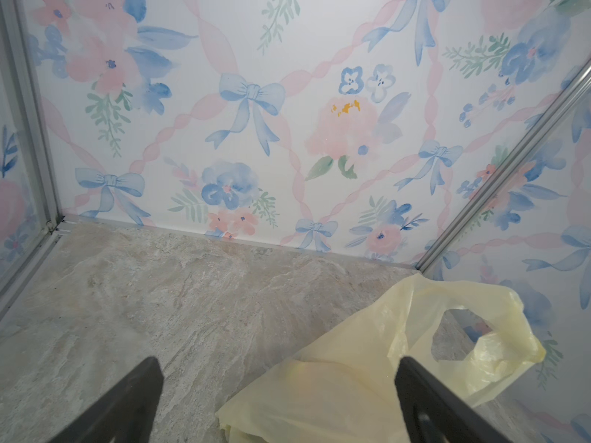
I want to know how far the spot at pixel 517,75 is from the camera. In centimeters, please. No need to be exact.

67 centimeters

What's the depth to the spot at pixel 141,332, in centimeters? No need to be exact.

44 centimeters

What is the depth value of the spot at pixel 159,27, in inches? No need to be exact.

17 inches

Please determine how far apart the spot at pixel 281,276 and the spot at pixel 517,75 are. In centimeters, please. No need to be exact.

78 centimeters

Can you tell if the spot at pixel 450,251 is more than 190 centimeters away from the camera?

no

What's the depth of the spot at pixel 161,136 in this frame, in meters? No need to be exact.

0.54 meters

